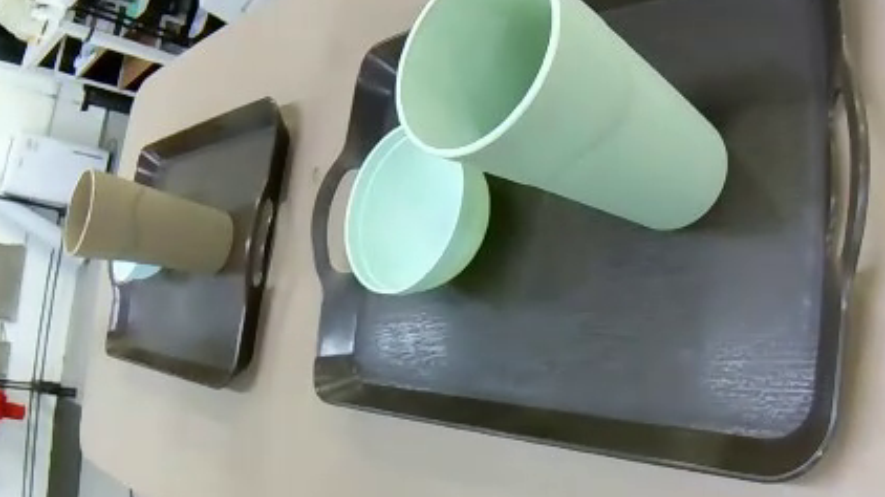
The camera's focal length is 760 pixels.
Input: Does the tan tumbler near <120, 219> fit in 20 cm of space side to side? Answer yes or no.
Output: yes
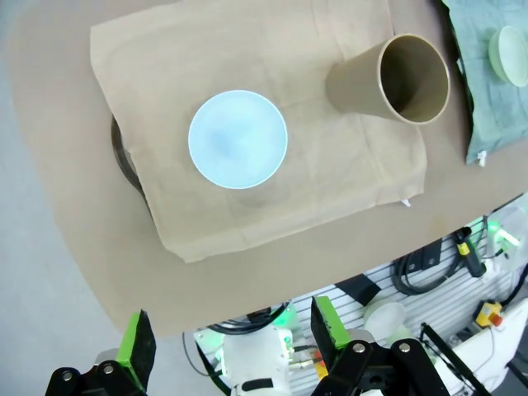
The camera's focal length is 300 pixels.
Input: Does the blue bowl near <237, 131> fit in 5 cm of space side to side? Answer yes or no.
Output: no
